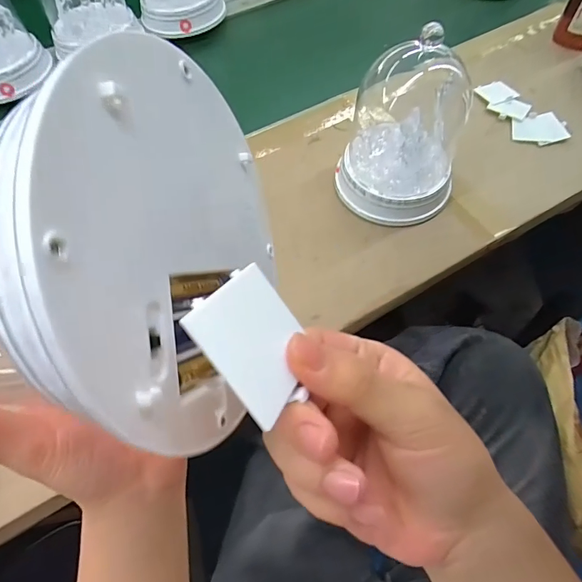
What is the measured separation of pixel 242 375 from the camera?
5.67 inches

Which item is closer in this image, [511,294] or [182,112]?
[182,112]

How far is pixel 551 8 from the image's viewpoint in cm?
79.8

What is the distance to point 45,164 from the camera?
0.10 metres

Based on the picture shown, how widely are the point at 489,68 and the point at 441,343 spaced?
1.732 ft

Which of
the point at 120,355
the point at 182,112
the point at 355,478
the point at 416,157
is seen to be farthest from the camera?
the point at 416,157

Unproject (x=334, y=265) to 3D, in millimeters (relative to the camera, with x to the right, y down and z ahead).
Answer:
(55, -32, 530)

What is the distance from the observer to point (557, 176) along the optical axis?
59.6 cm

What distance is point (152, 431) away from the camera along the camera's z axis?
0.445 ft

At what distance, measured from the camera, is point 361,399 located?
0.16 meters

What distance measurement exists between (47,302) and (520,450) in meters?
0.46

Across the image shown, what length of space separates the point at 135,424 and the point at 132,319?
0.03 m

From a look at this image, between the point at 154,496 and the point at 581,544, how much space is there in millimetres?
512

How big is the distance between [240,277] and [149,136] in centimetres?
6.1

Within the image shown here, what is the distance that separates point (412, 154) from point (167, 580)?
481mm

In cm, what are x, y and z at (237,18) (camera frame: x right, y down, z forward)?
(-10.1, -51.3, 79.5)

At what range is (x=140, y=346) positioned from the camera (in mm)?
134

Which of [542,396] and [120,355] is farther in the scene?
[542,396]

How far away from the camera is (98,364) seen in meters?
0.12

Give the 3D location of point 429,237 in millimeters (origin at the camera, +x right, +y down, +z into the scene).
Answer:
(175, -67, 535)

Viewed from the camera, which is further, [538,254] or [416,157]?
[538,254]

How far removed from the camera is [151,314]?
139mm

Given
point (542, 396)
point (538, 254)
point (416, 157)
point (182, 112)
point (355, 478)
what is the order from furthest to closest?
1. point (538, 254)
2. point (416, 157)
3. point (542, 396)
4. point (182, 112)
5. point (355, 478)
